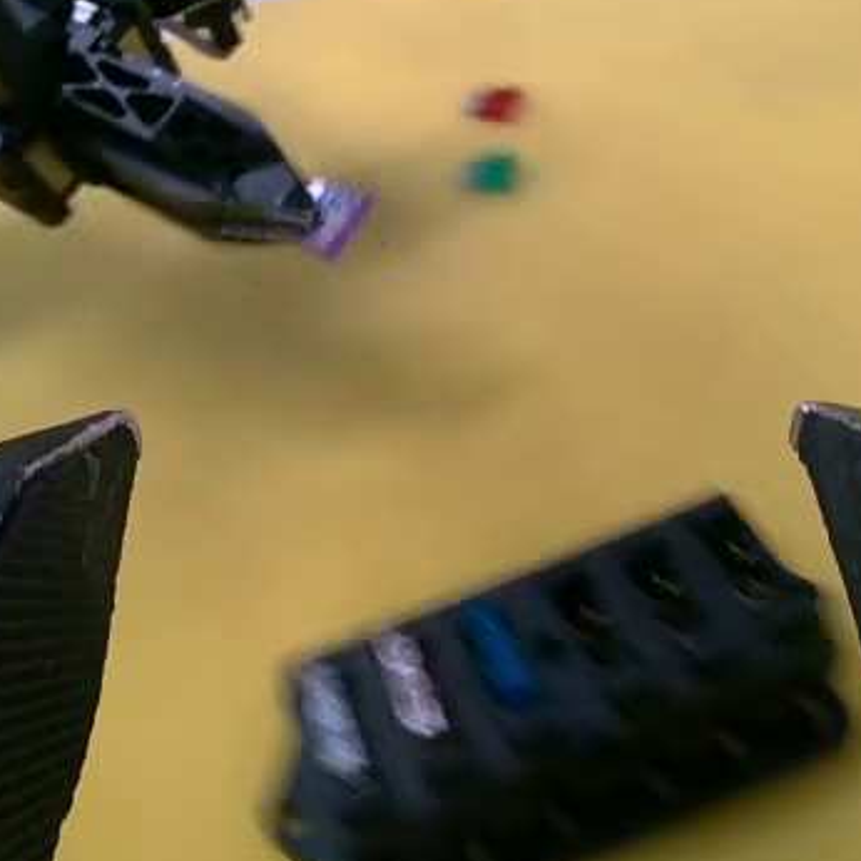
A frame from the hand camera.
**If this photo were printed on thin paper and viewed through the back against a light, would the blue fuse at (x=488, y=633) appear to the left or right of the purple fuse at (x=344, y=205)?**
left

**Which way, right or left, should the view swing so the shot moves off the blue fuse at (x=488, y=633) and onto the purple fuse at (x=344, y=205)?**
left

